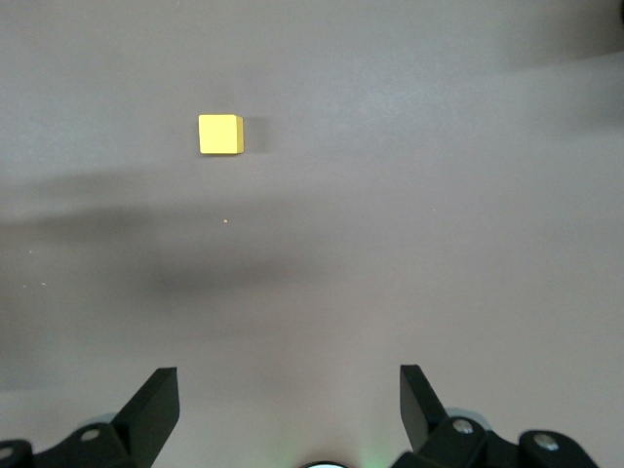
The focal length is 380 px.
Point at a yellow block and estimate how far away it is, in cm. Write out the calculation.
Location: (221, 133)
Opposite edges: (221, 114), (221, 154)
Apparent size = 154 - 114 = 40 px
True size: about 5.1 cm
Distance from the camera = focal length * true size / apparent size = 380 * 5.1 / 40 = 48.4 cm
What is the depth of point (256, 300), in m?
0.600
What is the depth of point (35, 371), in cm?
63.7
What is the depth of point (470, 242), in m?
0.572
